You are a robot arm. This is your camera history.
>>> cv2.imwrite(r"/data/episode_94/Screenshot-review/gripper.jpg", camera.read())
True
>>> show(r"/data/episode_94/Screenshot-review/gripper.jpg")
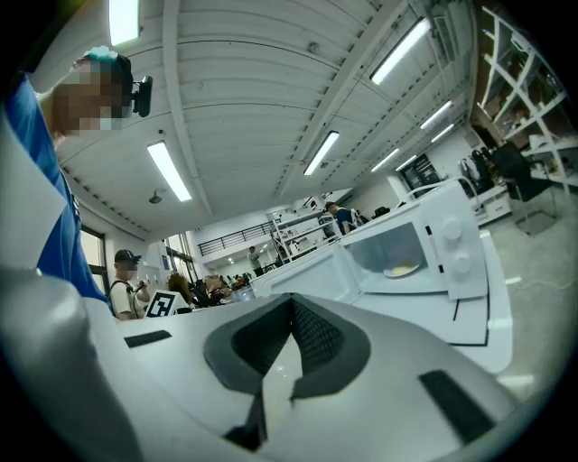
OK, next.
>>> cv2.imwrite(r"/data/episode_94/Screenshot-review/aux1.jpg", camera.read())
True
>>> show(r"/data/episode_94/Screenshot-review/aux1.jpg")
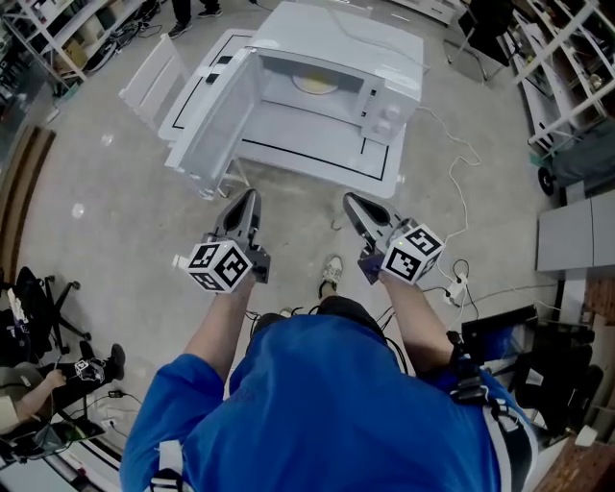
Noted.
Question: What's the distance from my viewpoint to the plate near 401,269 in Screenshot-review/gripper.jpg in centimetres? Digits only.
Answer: 39

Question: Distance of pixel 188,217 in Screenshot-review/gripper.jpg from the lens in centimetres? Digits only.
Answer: 286

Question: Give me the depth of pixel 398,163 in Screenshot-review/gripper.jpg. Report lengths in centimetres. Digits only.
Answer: 385

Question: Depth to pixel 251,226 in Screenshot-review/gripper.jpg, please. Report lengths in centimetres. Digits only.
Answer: 483

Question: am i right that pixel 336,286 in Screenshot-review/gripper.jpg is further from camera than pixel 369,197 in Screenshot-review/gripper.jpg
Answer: No.

